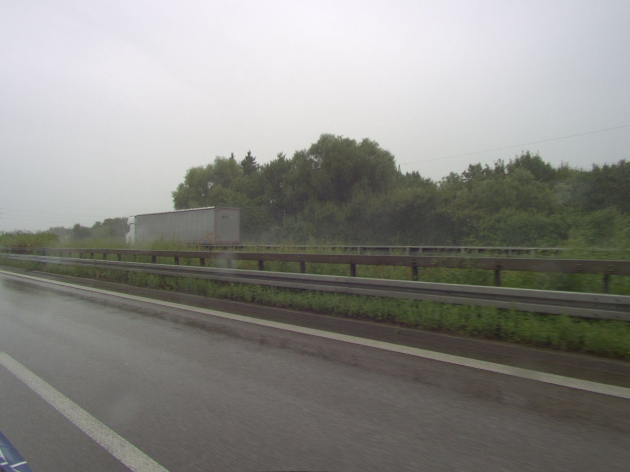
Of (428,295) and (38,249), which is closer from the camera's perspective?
(428,295)

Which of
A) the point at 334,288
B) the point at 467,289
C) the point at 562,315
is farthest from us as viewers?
the point at 334,288

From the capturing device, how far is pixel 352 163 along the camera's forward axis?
4595 centimetres

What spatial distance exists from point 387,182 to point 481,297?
4545 centimetres

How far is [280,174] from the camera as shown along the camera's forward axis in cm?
5231

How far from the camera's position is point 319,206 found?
4500 cm

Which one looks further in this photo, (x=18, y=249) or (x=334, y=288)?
(x=18, y=249)

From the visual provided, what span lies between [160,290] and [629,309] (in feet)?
34.2

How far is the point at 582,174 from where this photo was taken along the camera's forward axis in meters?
47.4

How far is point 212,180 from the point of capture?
6226 cm

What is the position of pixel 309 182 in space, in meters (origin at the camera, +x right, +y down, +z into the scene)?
(-0.76, -6.67, 49.93)

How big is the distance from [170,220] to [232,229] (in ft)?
30.0

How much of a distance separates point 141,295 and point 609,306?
11344 millimetres

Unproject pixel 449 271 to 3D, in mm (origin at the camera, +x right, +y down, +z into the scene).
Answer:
(2159, 553, 6408)

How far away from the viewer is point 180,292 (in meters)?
11.0

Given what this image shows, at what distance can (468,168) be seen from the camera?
78121mm

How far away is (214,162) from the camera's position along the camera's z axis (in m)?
61.6

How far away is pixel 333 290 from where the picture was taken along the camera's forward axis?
7602mm

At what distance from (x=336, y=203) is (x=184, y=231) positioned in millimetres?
19119

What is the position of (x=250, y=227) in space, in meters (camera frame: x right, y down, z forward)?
(-5.23, -0.65, 31.43)

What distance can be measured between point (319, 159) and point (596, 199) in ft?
104

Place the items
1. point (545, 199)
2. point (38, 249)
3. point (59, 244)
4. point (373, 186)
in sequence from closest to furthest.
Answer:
point (38, 249)
point (59, 244)
point (545, 199)
point (373, 186)

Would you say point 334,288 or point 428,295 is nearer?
point 428,295
